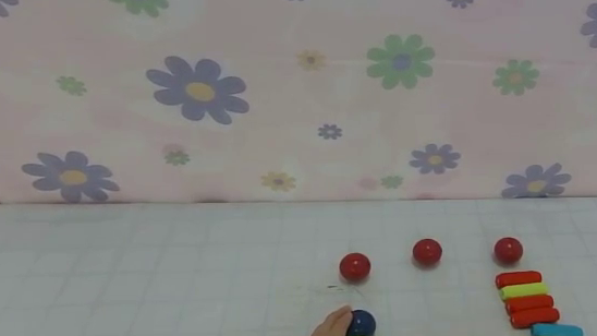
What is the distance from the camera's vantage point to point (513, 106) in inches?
21.72

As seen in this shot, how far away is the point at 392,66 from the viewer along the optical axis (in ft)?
1.733

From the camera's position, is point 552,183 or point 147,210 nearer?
point 552,183

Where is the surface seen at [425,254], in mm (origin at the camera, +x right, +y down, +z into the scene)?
(146, 111, 583)

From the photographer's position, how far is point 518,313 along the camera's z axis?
1.676 feet

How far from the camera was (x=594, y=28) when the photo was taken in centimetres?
47.4

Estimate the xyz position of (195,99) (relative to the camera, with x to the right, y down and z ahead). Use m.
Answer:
(-0.102, -0.080, 0.584)

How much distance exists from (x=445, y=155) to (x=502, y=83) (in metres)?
0.130

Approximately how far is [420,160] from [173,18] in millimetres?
316

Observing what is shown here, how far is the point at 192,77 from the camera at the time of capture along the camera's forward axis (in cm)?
56.0

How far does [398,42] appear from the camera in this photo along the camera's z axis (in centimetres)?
50.7

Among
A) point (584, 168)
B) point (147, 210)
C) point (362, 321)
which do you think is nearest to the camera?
point (362, 321)

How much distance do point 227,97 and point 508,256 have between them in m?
0.372

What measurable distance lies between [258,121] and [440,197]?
26.7 centimetres

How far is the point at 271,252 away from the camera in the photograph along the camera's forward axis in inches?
25.02

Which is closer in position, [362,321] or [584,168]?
[362,321]

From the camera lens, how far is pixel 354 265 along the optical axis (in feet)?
1.898

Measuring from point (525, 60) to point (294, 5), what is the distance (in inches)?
9.69

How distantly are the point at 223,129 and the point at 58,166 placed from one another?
209 millimetres

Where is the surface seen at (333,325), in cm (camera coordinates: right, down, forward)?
(3.5, 16.4, 49.5)

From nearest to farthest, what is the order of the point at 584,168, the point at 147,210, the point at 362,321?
the point at 362,321 < the point at 584,168 < the point at 147,210

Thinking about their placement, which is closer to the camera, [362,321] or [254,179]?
[362,321]

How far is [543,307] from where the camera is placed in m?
0.512
